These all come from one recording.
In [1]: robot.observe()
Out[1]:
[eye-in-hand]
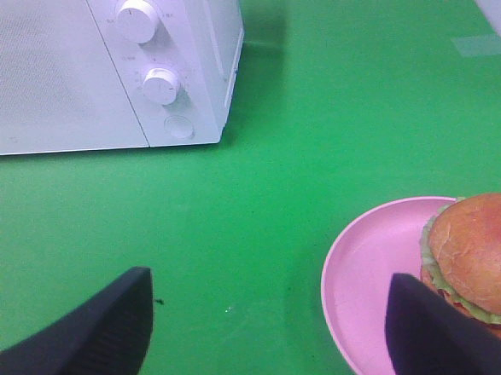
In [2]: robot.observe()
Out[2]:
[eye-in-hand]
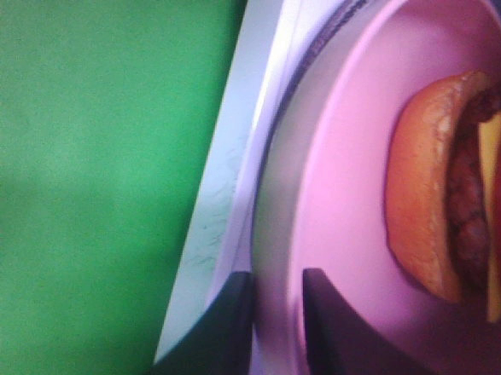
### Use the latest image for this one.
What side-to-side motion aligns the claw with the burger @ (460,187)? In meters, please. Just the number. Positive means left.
-0.075

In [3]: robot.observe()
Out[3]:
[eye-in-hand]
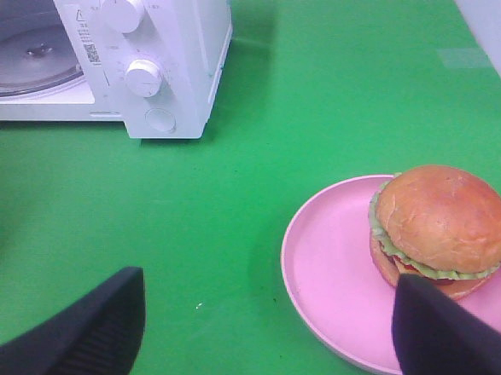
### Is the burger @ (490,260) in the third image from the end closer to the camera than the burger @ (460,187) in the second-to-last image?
No

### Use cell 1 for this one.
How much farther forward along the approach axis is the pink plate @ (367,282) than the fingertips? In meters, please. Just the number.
0.227

